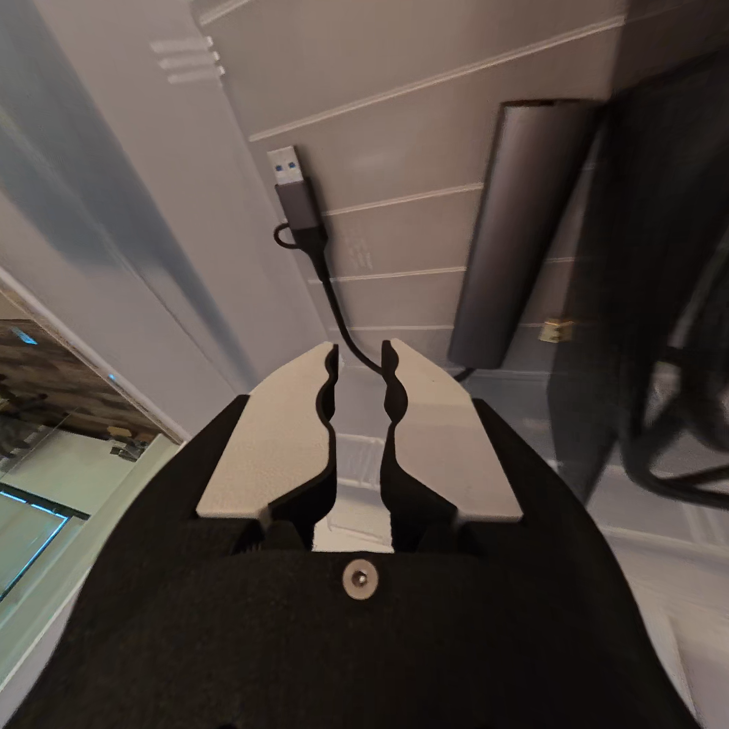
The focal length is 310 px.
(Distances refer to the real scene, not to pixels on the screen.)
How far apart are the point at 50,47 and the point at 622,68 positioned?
0.705 ft

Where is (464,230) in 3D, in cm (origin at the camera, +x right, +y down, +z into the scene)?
(4.3, -5.8, 13.2)

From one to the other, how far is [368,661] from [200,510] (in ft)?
0.14

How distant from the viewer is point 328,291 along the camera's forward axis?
169 mm

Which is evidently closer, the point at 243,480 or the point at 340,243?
the point at 243,480

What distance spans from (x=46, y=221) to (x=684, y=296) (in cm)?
31.6

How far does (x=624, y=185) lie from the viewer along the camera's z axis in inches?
3.07

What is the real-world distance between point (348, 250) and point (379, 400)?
0.386ft

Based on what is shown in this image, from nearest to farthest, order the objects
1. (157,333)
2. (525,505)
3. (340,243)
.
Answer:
(525,505), (340,243), (157,333)

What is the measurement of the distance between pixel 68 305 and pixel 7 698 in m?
3.08

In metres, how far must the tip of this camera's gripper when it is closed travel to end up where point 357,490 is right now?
0.08

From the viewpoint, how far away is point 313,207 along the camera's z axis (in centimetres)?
13.6

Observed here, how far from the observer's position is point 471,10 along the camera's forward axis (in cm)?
8.9

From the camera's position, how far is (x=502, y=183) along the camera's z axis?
0.345 ft

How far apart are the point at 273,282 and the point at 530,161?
0.14 meters

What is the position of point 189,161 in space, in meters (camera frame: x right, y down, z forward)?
(-0.084, -0.097, 0.146)

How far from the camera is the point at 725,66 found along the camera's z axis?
2.26 inches

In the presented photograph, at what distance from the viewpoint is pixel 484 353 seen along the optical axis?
0.16 meters

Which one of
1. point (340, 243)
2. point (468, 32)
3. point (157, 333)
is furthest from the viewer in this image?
point (157, 333)

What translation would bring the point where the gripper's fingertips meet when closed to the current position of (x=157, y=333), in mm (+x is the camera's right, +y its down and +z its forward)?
(-177, -18, 120)

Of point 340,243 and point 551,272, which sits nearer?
point 551,272

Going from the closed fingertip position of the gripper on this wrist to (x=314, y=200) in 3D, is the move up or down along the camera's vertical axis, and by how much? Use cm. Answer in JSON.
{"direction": "up", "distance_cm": 6.4}

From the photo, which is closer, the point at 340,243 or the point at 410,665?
the point at 410,665

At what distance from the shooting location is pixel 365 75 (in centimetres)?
10.6

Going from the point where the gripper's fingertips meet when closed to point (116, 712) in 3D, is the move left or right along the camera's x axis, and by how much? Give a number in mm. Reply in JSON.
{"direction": "left", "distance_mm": 29}

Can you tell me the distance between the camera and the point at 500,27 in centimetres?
9.0

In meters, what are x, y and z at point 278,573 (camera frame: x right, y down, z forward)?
(-0.014, 0.034, 0.050)
